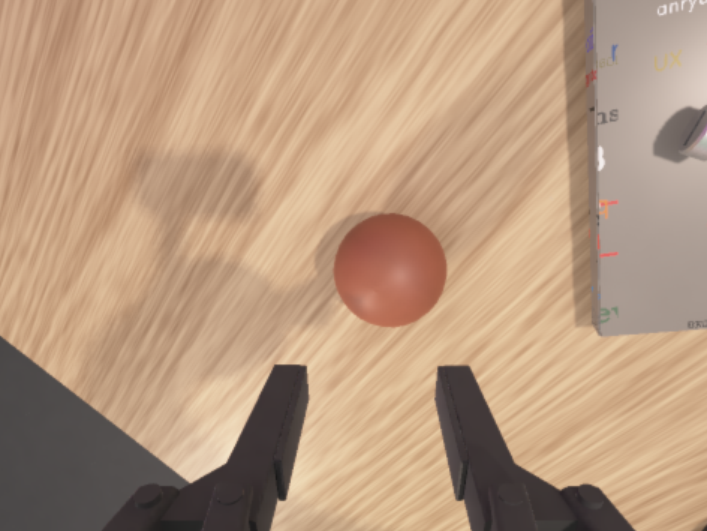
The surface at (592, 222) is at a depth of 23.2 centimetres.
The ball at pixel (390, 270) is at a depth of 21.6 centimetres.
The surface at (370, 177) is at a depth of 27.2 centimetres.
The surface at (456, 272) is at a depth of 27.1 centimetres.
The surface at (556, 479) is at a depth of 28.9 centimetres.
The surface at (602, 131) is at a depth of 21.0 centimetres.
